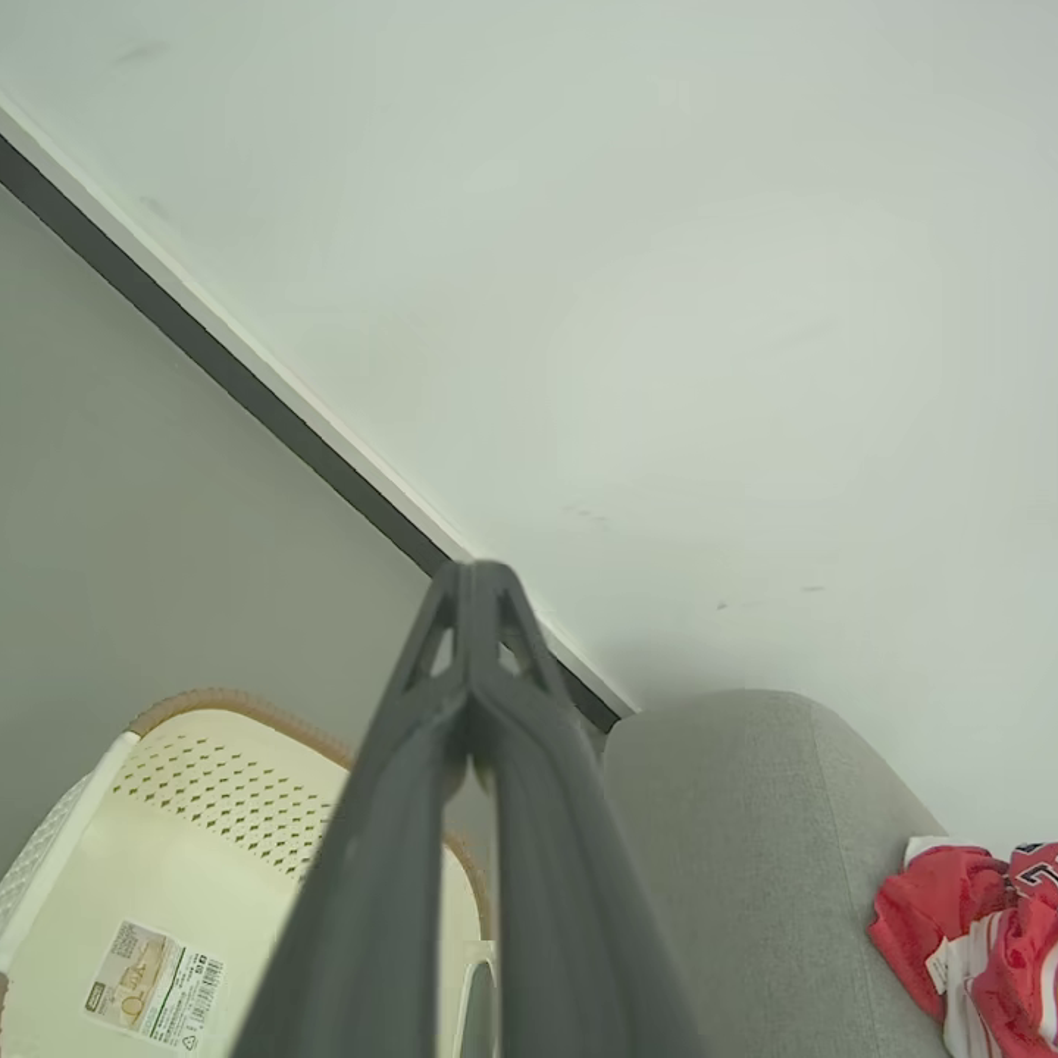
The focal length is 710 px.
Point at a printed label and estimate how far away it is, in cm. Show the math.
Location: (159, 979)
Edge pixels: (100, 965), (211, 1007)
Apparent span = sqrt((211 - 100)**2 + (1007 - 965)**2) = 119 px
Actual span ~ 8.1 cm
Distance from the camera = focal length * actual span / apparent span = 710 * 8.1 / 119 = 48.3 cm
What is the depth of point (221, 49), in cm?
53.3
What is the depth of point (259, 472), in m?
0.720
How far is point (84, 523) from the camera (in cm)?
55.7
